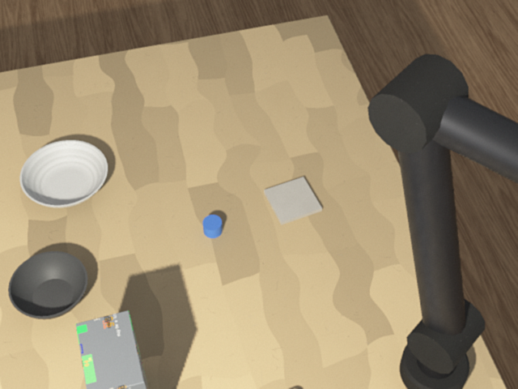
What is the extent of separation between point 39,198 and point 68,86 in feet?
0.890

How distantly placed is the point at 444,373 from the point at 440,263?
0.594 ft

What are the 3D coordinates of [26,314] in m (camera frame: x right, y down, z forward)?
(-0.325, 0.167, 1.131)

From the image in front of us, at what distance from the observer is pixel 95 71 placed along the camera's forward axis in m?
1.491

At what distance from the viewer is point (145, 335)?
3.773ft

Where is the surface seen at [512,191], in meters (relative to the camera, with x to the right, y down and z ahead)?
(0.675, -0.008, 2.157)

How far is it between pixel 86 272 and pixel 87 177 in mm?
211

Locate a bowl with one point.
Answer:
(48, 285)

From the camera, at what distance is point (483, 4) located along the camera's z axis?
8.670 ft

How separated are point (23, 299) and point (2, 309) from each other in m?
0.036

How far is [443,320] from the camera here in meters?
0.969

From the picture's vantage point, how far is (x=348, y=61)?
4.926 feet

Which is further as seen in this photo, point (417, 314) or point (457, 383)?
point (417, 314)

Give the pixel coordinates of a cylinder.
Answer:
(212, 226)

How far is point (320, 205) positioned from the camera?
1.283m

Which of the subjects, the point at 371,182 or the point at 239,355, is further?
the point at 371,182

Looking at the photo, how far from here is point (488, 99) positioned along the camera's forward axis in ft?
7.784

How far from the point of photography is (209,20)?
8.548 ft

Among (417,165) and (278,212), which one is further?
(278,212)
